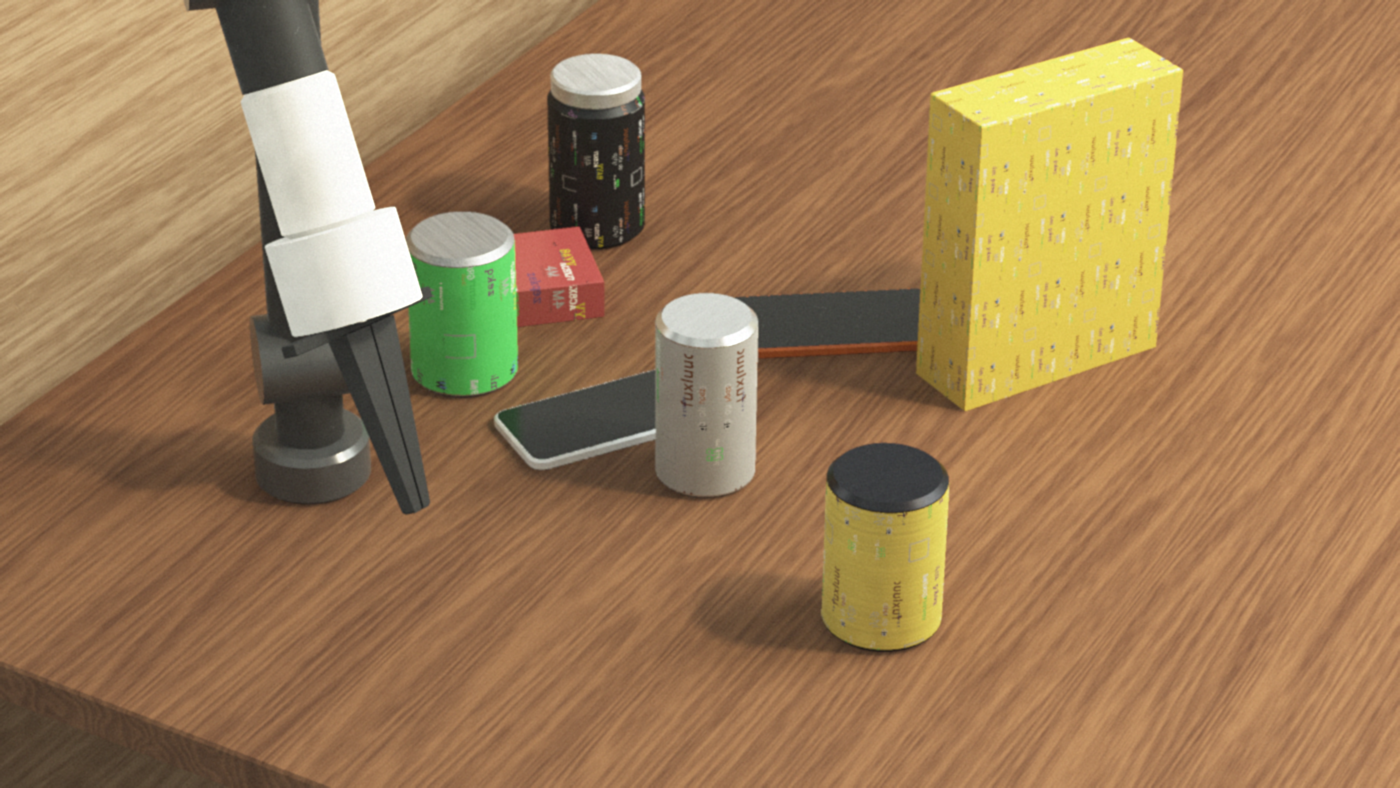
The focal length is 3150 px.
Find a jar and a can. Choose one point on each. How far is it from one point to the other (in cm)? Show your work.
Jar: pixel (597, 149), depth ≈ 230.0 cm
Can: pixel (463, 304), depth ≈ 212.8 cm
Difference across the image ≈ 14.6 cm
Depth difference = 230.0 − 212.8 = 17.2 cm
Straight-line distance = √(difference across the image² + depth difference²) = √(14.6² + 17.2²) = 22.6 cm
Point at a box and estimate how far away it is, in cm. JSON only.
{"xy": [556, 278], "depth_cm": 225.2}
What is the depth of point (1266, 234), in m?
2.379
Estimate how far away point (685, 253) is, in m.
2.347
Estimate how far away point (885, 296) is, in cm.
227.8
